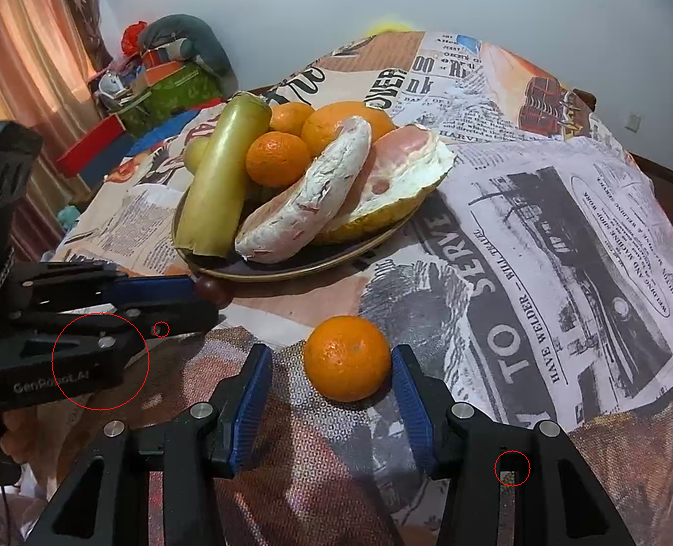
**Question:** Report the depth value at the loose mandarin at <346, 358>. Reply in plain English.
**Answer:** The depth of the loose mandarin at <346, 358> is 10.5 cm.

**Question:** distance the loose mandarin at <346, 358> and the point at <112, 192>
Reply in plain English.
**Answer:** The real-world distance between the loose mandarin at <346, 358> and the point at <112, 192> is approximately 44.0 cm.

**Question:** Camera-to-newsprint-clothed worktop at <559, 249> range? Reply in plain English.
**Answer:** Relative to the camera, the newsprint-clothed worktop at <559, 249> sits at a depth of 14.6 cm.

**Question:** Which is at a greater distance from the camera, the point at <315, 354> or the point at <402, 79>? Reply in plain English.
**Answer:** Of the point at <315, 354> and the point at <402, 79>, the more distant from the viewpoint is the point at <402, 79>.

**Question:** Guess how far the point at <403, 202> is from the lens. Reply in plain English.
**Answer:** The distance between the camera and the point at <403, 202> comes out to 14.6 cm.

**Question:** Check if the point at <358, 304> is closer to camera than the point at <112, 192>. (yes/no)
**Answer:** yes

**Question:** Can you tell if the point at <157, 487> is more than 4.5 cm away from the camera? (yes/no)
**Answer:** yes

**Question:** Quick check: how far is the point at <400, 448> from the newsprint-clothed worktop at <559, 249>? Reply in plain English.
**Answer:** Measured point to point, the point at <400, 448> and the newsprint-clothed worktop at <559, 249> are 14.4 cm apart.

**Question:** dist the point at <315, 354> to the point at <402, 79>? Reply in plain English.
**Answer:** Measured in 3D, the distance from the point at <315, 354> to the point at <402, 79> is 41.0 cm.

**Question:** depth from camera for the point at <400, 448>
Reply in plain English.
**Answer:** The estimated depth of the point at <400, 448> from the camera is 10.0 cm.

